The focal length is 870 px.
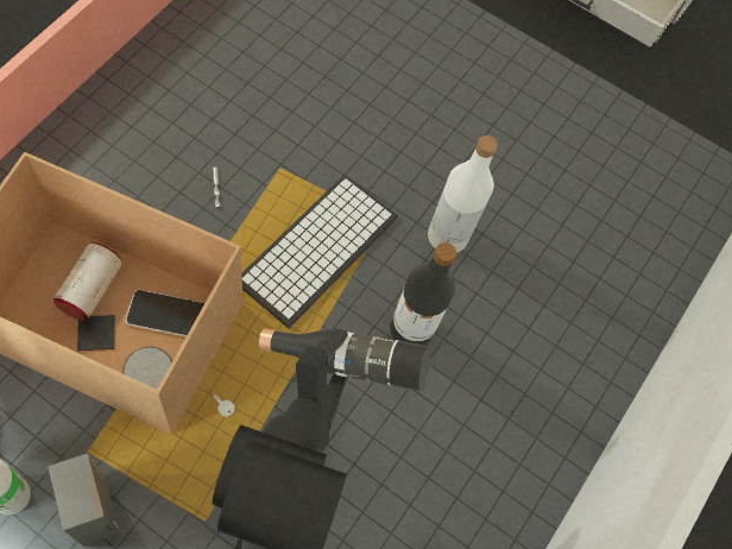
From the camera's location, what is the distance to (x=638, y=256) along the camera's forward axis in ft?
5.390

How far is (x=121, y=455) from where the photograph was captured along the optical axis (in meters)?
1.373

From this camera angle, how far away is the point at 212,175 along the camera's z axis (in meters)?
1.613

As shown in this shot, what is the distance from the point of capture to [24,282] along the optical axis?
1476 millimetres

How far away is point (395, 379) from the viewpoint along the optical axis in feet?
3.721

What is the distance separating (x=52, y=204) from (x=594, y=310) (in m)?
0.973

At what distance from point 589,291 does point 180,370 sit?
76.4 cm

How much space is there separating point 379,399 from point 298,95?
63.6 centimetres

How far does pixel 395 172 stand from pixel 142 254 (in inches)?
19.75

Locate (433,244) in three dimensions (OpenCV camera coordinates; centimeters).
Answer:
(12.2, -5.5, 159.8)

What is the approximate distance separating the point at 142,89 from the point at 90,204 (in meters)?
0.373

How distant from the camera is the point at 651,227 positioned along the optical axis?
1.673 meters

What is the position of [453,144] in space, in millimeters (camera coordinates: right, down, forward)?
(169, -253, 1704)

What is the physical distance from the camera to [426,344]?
1.507m

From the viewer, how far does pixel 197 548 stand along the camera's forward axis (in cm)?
132.7

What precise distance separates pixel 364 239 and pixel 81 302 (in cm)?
50.8

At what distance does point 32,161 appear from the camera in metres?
1.344

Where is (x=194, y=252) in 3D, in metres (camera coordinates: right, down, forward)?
(-0.278, -0.036, 1.392)
